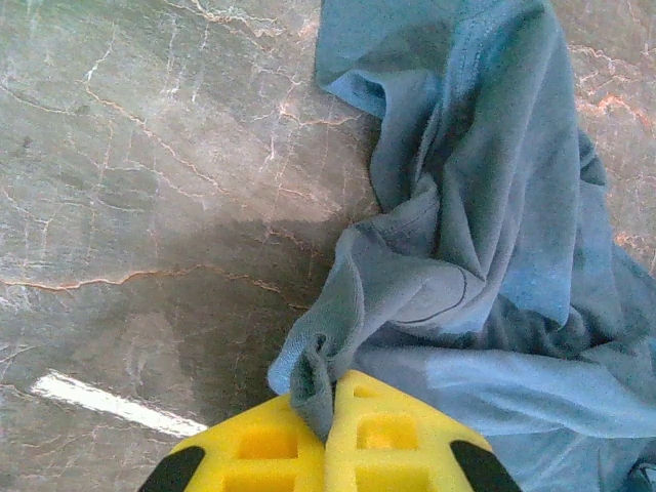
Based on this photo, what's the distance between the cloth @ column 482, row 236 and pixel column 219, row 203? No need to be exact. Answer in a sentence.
The distance separating the cloth @ column 482, row 236 and pixel column 219, row 203 is roughly 128 mm.

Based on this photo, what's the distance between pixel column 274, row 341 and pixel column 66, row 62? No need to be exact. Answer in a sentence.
The distance separating pixel column 274, row 341 and pixel column 66, row 62 is roughly 149 mm.

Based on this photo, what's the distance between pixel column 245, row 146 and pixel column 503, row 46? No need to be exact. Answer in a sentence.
The distance separating pixel column 245, row 146 and pixel column 503, row 46 is roughly 128 mm.

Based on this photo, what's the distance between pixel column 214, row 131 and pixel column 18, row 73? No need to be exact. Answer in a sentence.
The distance separating pixel column 214, row 131 and pixel column 18, row 73 is roughly 73 mm.

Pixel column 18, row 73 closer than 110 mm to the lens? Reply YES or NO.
NO

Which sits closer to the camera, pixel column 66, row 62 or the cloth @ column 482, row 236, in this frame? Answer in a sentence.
Between pixel column 66, row 62 and the cloth @ column 482, row 236, the one closer to the camera is pixel column 66, row 62.

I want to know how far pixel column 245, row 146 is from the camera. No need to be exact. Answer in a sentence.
The camera is separated from pixel column 245, row 146 by 187 mm.

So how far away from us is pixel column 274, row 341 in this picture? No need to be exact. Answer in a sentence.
The scene depth at pixel column 274, row 341 is 205 mm.

